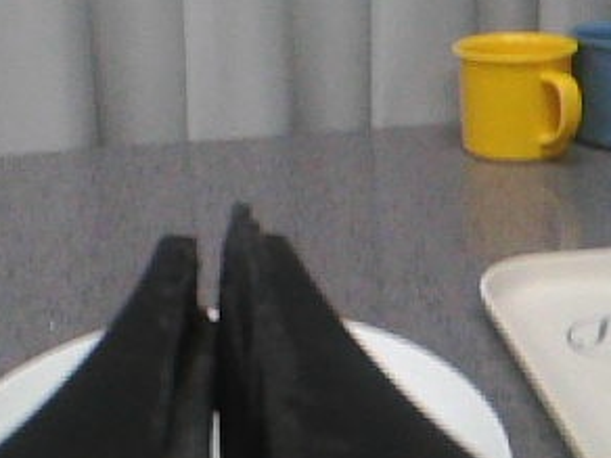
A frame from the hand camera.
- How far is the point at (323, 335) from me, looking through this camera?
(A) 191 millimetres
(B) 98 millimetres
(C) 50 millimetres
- (B) 98 millimetres
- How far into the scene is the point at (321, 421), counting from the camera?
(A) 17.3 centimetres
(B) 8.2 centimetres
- (B) 8.2 centimetres
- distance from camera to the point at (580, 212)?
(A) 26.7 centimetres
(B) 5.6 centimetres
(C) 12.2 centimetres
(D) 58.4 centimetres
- (D) 58.4 centimetres
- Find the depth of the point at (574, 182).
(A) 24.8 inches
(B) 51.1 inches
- (A) 24.8 inches
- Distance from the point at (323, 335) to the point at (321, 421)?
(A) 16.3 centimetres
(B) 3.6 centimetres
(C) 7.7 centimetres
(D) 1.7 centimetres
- (D) 1.7 centimetres
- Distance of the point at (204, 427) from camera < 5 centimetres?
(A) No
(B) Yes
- (A) No
